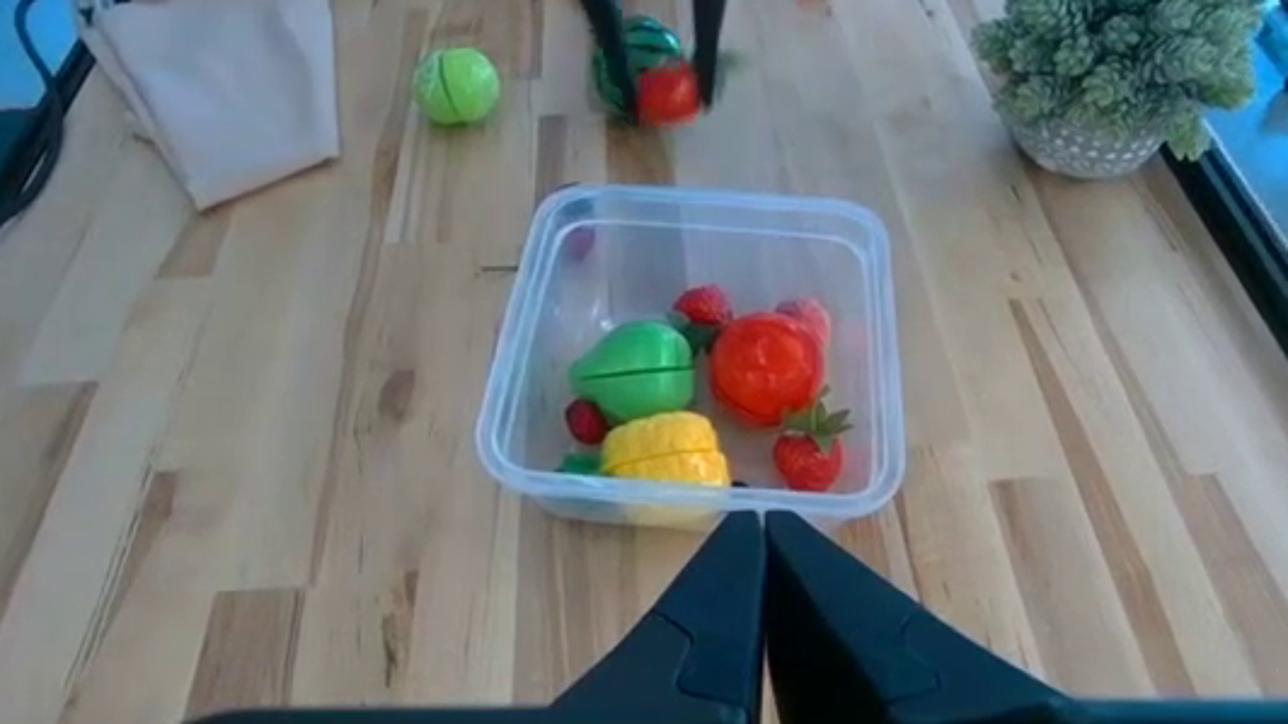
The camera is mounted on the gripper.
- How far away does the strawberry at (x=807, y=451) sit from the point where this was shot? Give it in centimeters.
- 36.1 cm, roughly.
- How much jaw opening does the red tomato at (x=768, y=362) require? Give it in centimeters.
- About 5.2 cm, judging by the image.
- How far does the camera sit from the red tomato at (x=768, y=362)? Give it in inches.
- About 14.3 in.
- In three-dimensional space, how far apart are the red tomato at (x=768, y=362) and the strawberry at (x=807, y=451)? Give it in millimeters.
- Straight line: 45 mm.
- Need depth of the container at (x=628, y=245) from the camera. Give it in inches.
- 15.9 in, roughly.
